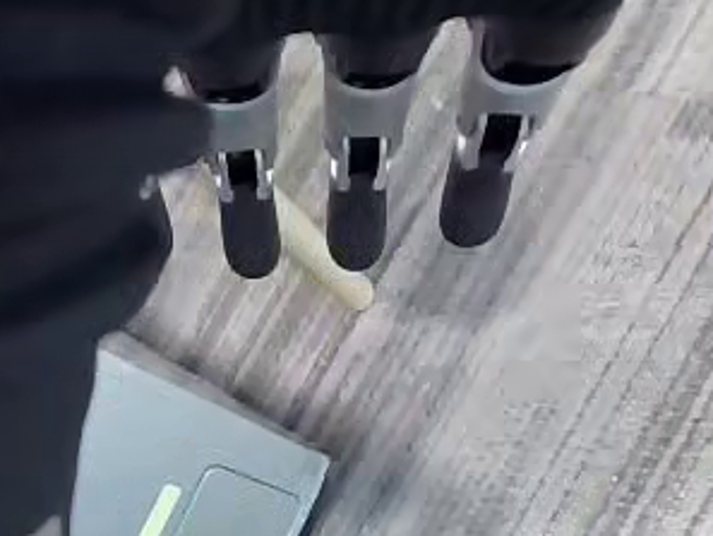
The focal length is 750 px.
Find the distance between point [128, 275] and the camera. I need it in cm.
6.2 centimeters.
Find the distance between point [154, 227] and the camera. I need it in cm.
6.6 centimeters.
Find the distance between point [42, 3] and the camera. I need it in cm.
4.9 centimeters.
